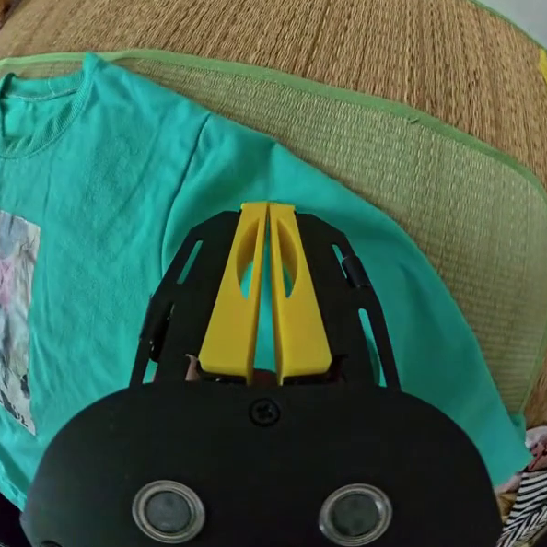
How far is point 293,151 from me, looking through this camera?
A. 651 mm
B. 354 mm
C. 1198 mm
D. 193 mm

D

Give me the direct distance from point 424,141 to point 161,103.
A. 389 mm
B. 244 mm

B

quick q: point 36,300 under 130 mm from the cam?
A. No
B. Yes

A

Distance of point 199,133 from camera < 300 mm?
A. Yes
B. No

A

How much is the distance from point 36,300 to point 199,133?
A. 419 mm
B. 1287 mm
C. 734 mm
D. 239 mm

D

